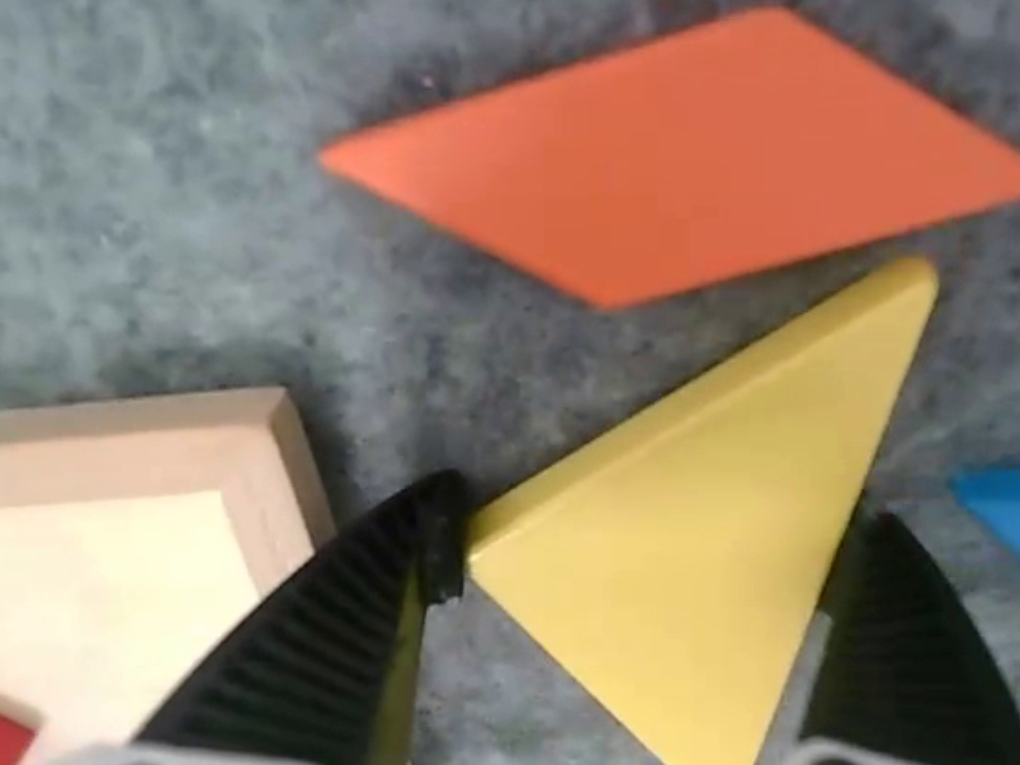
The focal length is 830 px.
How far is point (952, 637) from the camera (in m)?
0.091
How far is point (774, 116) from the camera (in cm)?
8.3
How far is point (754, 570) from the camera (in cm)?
11.5
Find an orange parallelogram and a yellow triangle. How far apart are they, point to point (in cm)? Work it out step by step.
Orange parallelogram: pixel (690, 149), depth ≈ 8.4 cm
Yellow triangle: pixel (690, 611), depth ≈ 11.9 cm
Difference across the image ≈ 5.7 cm
Depth difference = 11.9 - 8.4 = 3.5 cm
Total distance = sqrt(difference across the image^2 + depth difference^2) = sqrt(5.7^2 + 3.5^2) = 6.7 cm
